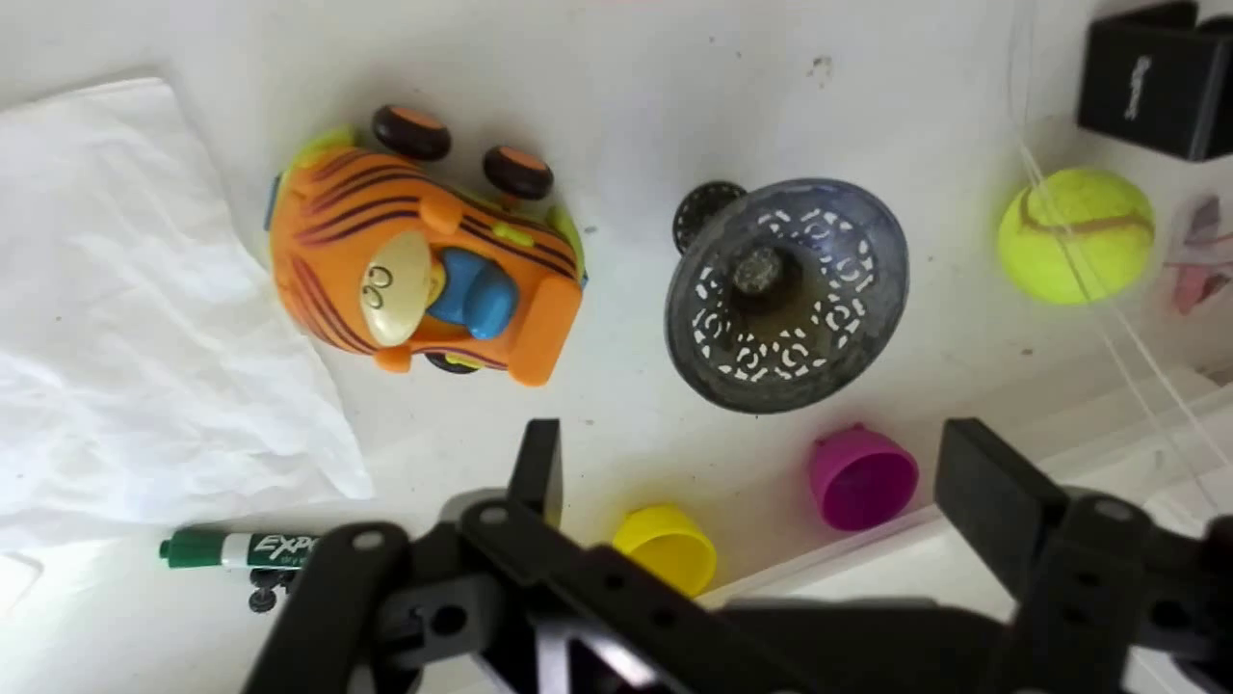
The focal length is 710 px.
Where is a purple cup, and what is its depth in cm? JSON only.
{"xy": [863, 479], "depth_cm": 41.3}
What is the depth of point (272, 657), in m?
0.086
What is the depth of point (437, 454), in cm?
36.9
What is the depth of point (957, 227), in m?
0.361
